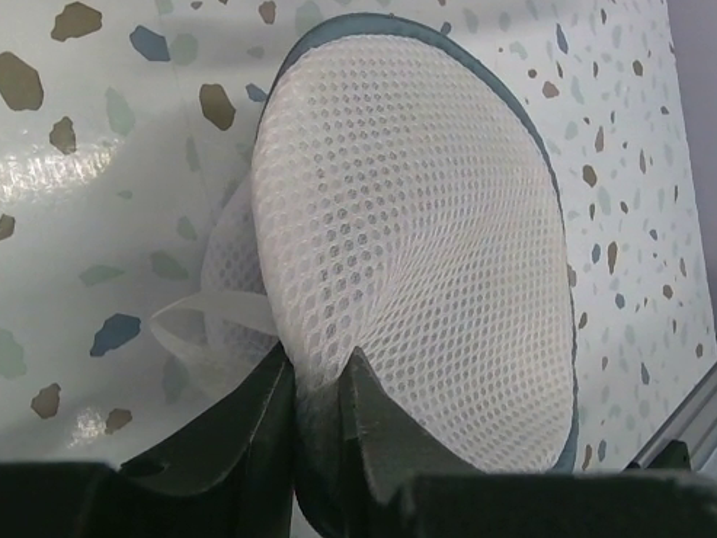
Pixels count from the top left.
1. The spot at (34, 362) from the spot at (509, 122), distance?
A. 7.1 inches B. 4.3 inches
A
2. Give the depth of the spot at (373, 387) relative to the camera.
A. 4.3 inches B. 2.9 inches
A
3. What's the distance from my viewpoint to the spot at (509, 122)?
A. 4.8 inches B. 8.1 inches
B
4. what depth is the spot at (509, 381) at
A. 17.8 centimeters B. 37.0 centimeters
A
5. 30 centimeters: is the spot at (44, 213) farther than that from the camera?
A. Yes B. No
B
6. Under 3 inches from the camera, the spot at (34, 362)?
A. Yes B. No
B
